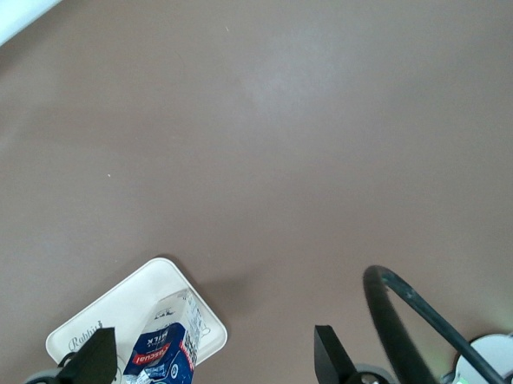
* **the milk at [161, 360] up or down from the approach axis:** down
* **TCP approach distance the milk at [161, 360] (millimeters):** 236
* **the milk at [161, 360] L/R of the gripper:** left
